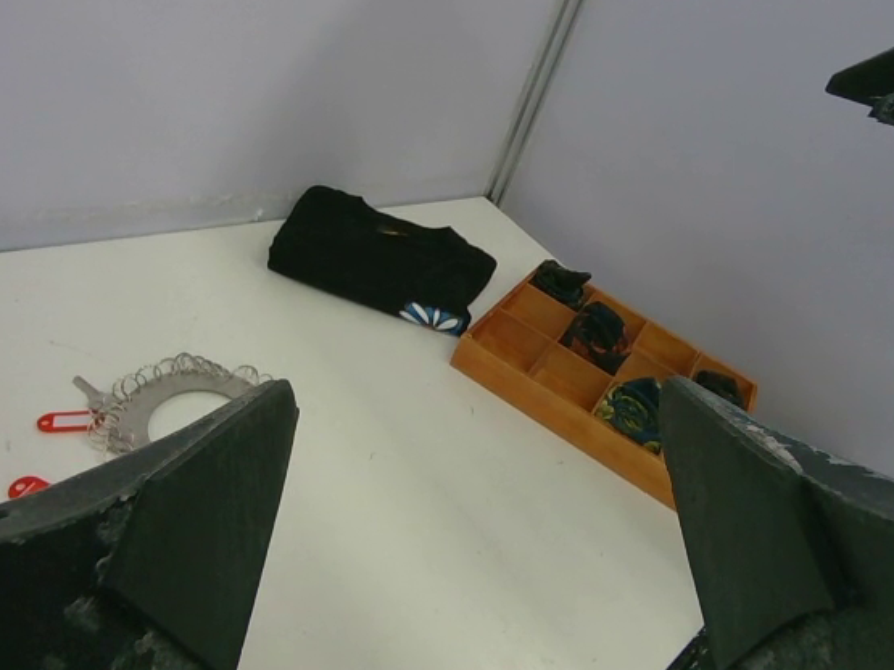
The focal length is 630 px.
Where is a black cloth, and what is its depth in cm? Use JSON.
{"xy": [418, 272], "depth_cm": 82.1}
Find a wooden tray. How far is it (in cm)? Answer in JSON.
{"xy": [522, 348], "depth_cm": 79.6}
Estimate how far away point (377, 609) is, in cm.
49.7
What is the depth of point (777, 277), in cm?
85.8
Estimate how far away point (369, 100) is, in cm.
86.6
